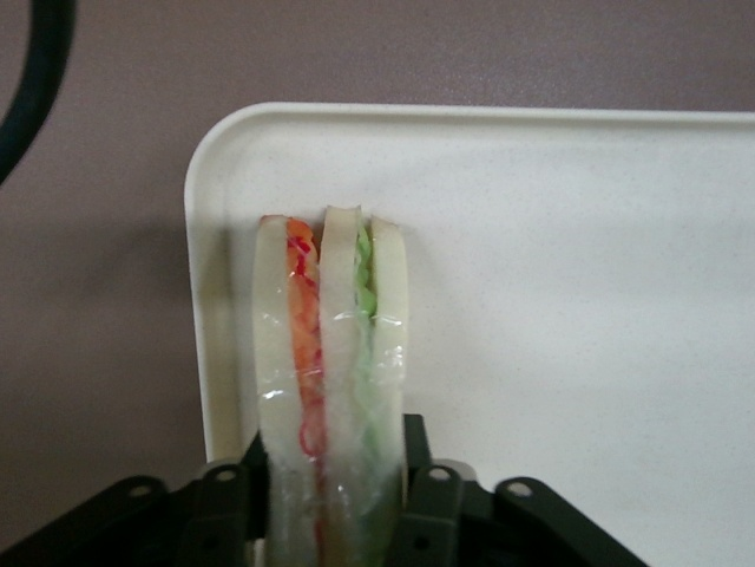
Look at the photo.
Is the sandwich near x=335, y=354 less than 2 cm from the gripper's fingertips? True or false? false
